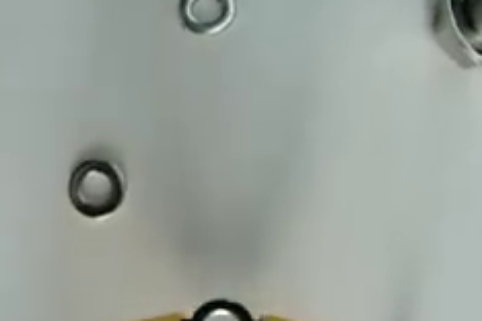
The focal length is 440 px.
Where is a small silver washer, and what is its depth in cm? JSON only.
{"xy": [207, 7], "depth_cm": 14.8}
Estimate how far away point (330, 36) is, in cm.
14.5
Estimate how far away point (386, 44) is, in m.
0.144
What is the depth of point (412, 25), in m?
0.145
